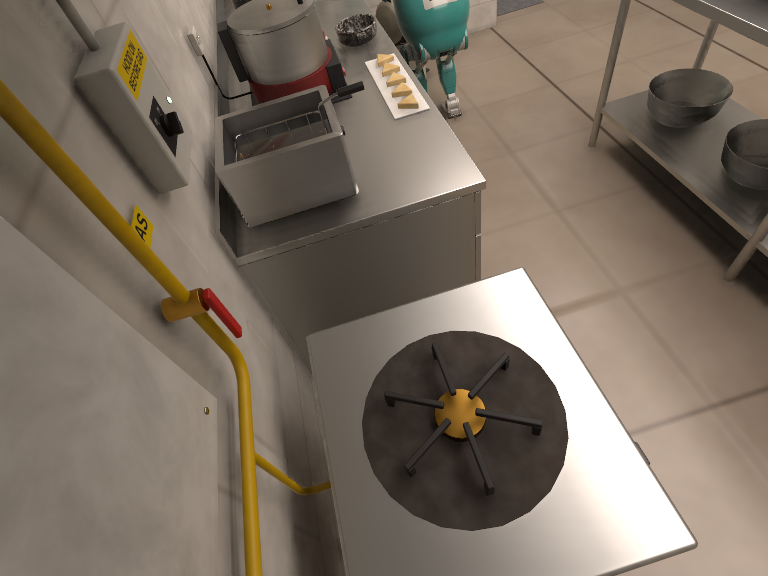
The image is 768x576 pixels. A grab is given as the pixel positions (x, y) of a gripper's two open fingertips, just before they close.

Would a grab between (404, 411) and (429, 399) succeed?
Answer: No

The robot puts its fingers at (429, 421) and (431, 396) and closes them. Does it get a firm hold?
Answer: Yes

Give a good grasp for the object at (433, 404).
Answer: [[415, 418], [418, 392]]

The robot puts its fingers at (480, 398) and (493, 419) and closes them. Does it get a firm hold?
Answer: No

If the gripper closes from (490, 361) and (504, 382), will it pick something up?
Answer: Yes

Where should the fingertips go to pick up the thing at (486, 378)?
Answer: [[477, 372], [498, 392]]

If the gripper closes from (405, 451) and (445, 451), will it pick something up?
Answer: Yes

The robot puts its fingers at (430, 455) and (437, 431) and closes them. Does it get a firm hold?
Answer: No

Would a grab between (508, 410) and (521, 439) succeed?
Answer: Yes

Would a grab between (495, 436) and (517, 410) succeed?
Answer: Yes

